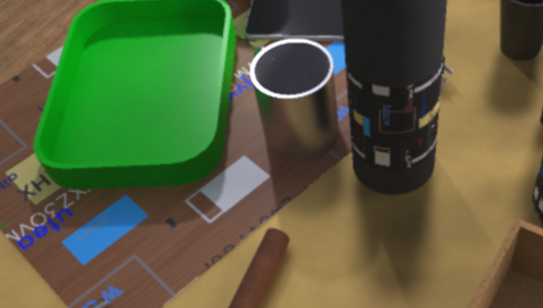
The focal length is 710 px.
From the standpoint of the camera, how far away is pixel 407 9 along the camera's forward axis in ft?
1.819

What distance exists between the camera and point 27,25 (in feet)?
6.570

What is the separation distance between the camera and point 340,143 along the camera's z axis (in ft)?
2.572

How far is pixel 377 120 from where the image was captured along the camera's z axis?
2.141 feet

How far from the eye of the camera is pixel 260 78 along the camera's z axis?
0.759 m

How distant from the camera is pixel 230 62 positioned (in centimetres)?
87.2

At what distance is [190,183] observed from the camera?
776 millimetres
